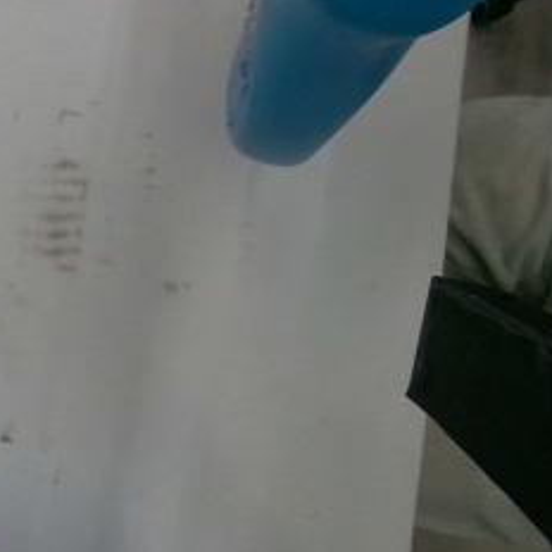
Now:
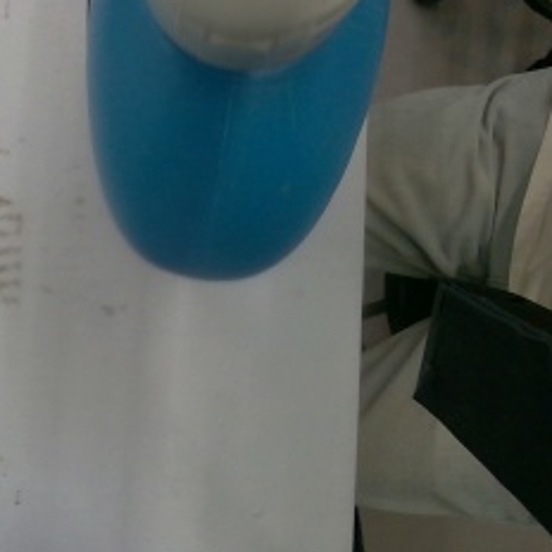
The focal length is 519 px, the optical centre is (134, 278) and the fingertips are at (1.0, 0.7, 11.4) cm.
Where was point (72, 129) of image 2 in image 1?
[149, 96]
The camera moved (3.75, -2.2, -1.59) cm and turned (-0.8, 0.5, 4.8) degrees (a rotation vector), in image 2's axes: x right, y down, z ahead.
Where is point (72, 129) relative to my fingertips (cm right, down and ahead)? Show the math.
Same point in image 1: (149, 96)
Lens distortion: small
Without the rotation = (149, 96) rotated by (0.8, -0.5, -4.8) degrees = (129, 87)
Disparity in x = 129 - 72 = 57 px
Pixels from centre = 129 - 134 = -5 px
Depth = (focal length * move right - pixels from centre * move ahead) / disparity = (519 * 3.75 - (-5) * (-1.59)) / 57 = (1946.25 - 7.95) / 57 = 1938.3 / 57 = 34.0 cm
Right of the camera = (x - centre x) * depth / focal length = (72 - 134) * 34.0 / 519 = -4.1 cm
Down from the camera = (y - centre y) * depth / focal length = (129 - 278) * 34.0 / 519 = -9.8 cm
From the fingertips = (right, down, depth) - fingertips = (-4.1, -9.8, 34.0) - (1.0, 0.7, 11.4) = (-5.1, -10.5, 22.6) cm
Between the fingers? no
